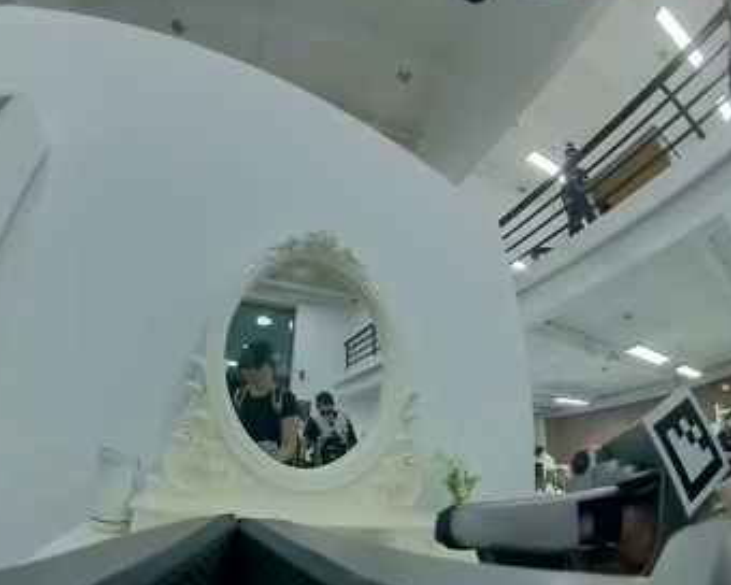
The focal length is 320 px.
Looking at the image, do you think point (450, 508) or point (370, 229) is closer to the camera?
point (450, 508)

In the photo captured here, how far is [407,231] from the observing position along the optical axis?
1.286 meters

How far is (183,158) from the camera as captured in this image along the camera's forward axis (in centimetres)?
100.6

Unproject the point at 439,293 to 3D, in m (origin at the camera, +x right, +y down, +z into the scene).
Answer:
(0.262, 0.001, 1.215)

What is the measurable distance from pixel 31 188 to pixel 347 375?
1216mm

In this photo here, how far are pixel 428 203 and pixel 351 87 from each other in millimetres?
4286

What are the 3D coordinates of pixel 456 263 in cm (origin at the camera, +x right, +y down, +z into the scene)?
(35.4, -11.4, 133.7)

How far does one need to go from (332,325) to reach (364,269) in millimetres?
191

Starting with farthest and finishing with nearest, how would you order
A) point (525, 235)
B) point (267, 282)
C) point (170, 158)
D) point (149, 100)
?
point (525, 235) → point (149, 100) → point (170, 158) → point (267, 282)

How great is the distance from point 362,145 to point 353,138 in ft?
0.155

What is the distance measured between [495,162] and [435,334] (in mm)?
5160

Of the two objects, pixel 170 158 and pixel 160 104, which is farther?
pixel 160 104

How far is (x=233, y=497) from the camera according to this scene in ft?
1.919

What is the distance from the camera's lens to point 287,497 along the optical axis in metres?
0.642

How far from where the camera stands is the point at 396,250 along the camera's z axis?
1.211 m

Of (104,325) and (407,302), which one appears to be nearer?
(104,325)

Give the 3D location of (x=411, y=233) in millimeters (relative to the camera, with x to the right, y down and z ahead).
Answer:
(176, -221, 1291)

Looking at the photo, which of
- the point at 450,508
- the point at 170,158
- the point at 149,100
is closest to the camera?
the point at 450,508

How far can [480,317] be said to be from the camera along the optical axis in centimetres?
126.8

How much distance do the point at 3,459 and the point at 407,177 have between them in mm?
1725

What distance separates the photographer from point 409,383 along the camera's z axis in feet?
3.016

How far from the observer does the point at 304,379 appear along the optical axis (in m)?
0.842

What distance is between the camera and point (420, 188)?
146.2 cm
